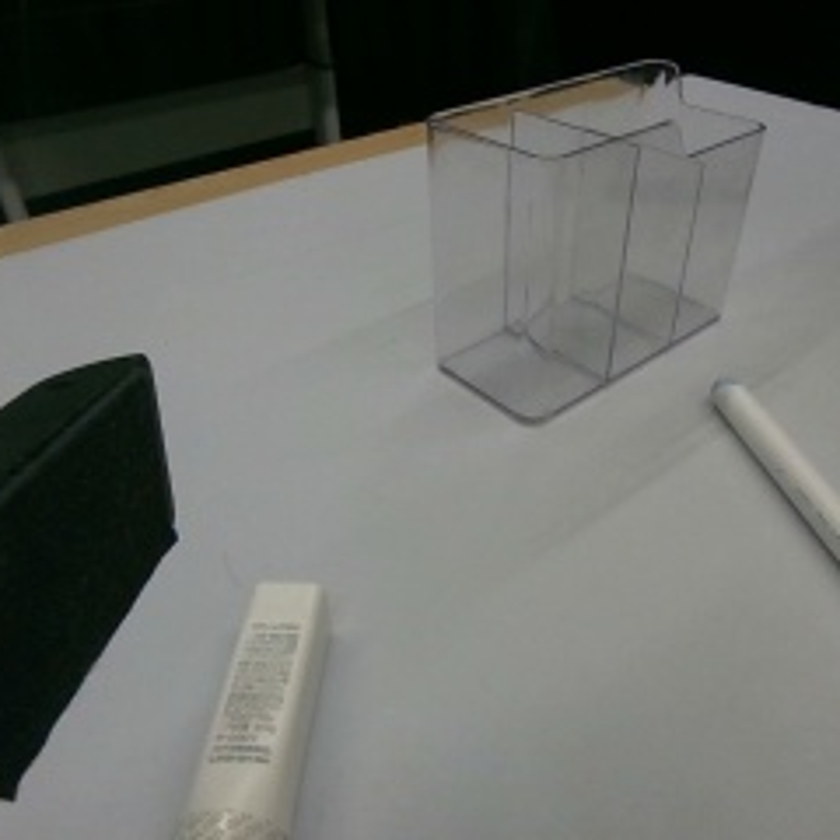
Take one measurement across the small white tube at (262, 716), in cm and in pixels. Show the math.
Real span ≈ 2.2 cm
Opposite edges: (217, 702), (307, 730)
Apparent span = √((307 - 217)² + (730 - 702)²) = 94 px
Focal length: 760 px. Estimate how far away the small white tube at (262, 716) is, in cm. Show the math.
Distance = focal length × real span / apparent span = 760 × 2.2 / 94 = 17.8 cm
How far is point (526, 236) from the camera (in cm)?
24.8
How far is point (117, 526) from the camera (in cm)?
8.1
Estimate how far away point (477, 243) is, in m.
0.266
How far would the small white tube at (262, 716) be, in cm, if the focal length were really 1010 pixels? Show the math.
Distance = focal length × real span / apparent span = 1010 × 2.2 / 94 = 23.6 cm
